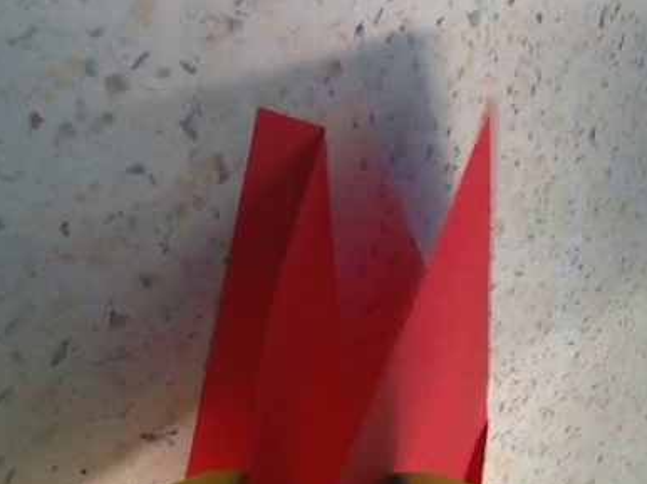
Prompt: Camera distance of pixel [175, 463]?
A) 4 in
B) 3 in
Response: A

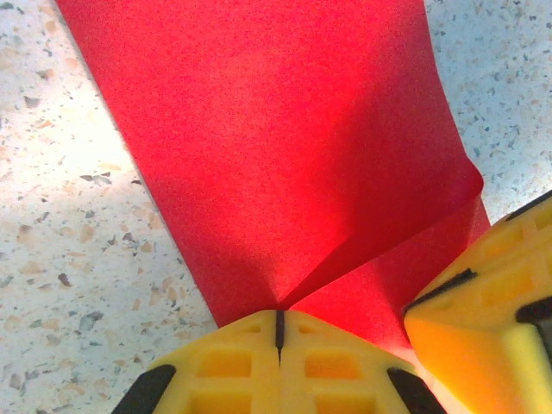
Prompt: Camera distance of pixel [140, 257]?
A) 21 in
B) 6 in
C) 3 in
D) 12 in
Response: C

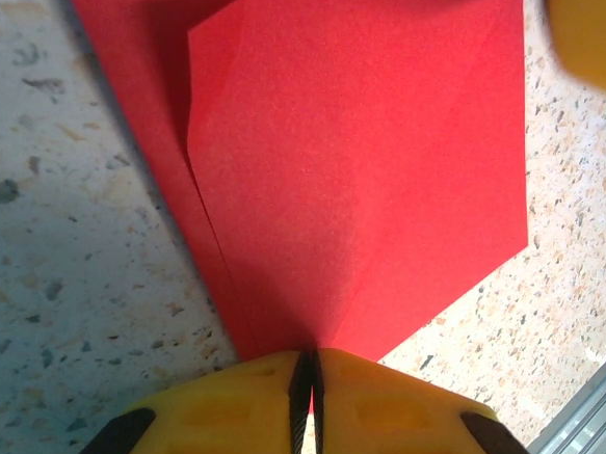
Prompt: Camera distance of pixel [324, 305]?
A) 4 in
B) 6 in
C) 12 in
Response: A

